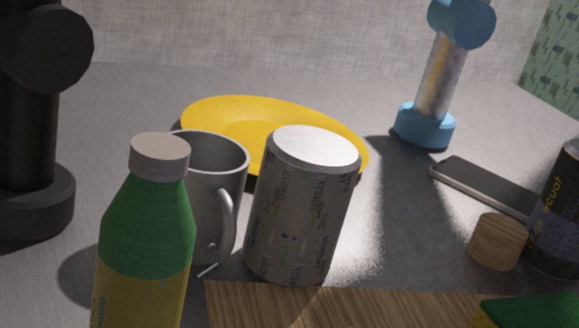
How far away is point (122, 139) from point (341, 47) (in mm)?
435

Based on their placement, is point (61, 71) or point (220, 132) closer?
point (61, 71)

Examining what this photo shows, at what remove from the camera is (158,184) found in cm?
32.7

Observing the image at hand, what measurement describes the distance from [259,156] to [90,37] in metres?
0.275

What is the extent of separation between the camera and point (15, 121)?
18.17 inches

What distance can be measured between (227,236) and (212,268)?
60mm

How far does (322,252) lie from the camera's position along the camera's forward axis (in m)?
0.504

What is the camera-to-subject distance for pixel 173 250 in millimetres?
337

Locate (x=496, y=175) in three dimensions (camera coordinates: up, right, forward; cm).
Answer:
(-1.3, 24.6, 78.3)

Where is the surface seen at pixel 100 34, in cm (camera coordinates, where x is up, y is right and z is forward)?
(16.3, -23.9, 83.0)

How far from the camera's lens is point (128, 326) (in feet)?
1.153

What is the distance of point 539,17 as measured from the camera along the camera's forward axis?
114.3cm

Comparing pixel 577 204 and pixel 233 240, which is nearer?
pixel 233 240

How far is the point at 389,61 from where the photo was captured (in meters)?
1.049

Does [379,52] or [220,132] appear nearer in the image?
[220,132]

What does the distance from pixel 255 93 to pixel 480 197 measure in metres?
0.320

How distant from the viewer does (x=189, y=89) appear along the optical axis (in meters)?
0.830

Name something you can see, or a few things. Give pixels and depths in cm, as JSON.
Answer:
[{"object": "bottle", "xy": [146, 240], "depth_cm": 33.0}, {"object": "phone", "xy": [486, 186], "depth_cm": 74.7}, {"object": "can", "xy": [300, 205], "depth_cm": 47.7}, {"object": "cylinder", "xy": [497, 241], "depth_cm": 59.7}]
